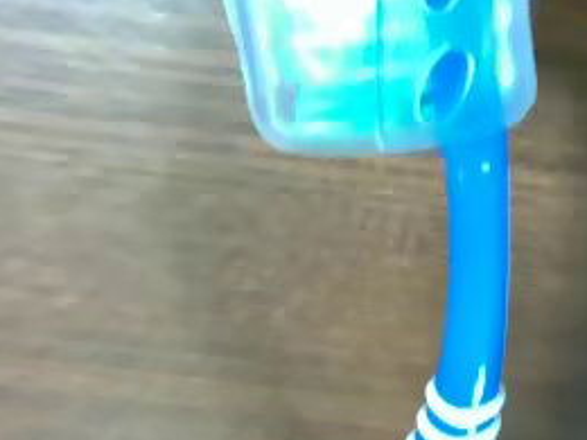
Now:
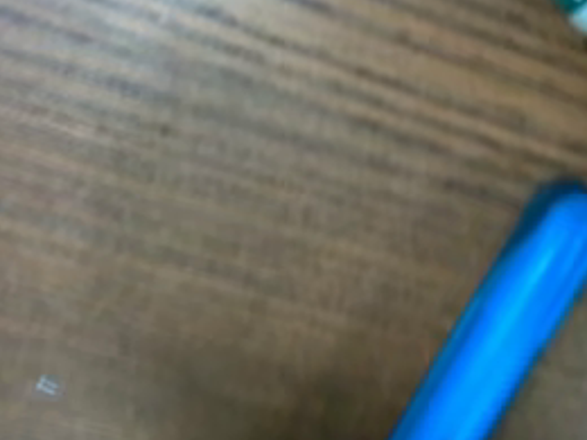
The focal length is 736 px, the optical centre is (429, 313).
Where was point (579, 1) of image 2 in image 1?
out of view
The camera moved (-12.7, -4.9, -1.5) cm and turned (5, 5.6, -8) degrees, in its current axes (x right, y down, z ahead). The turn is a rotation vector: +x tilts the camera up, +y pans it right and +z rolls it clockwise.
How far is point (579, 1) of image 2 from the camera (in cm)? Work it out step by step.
Match in image 1: out of view, so can't triangulate
Depth by eye ≈ 7.2 cm
